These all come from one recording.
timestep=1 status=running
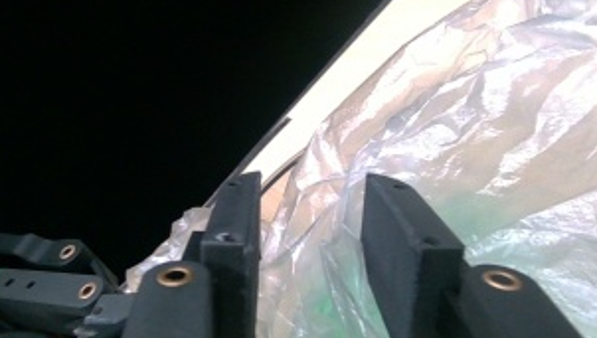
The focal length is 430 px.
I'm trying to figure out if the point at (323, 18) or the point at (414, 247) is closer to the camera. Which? Between the point at (414, 247) and the point at (323, 18), the nearer to the camera turns out to be the point at (414, 247).
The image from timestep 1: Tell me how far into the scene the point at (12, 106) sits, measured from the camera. The point at (12, 106) appears at a camera distance of 80.1 cm.
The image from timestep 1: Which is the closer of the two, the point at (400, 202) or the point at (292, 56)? Checking the point at (400, 202) against the point at (292, 56), the one with less depth is the point at (400, 202).
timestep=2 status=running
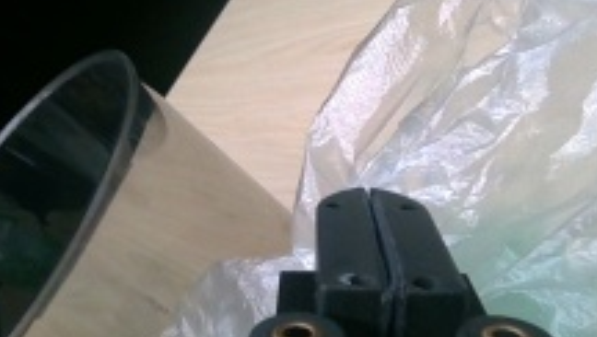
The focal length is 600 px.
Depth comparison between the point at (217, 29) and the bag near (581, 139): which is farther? From the camera's viewpoint, the farther of the point at (217, 29) and the bag near (581, 139) is the point at (217, 29).
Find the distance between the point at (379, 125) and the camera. Relative to the camera, the point at (379, 125) sits at a depth of 16.9 cm.
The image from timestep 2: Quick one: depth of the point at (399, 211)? The point at (399, 211) is at a depth of 10.9 cm.
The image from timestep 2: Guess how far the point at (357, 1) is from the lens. The camera is separated from the point at (357, 1) by 46.9 cm.
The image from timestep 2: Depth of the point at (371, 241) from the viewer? From the lens, the point at (371, 241) is about 9.2 cm away.
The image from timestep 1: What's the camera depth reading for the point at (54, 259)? The depth of the point at (54, 259) is 13.7 cm.
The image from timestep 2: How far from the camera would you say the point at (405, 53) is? The camera sees the point at (405, 53) at a depth of 17.5 cm.
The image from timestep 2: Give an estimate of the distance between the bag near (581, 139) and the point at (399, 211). Going straight from the bag near (581, 139) to the point at (399, 211) covers 7.6 cm.
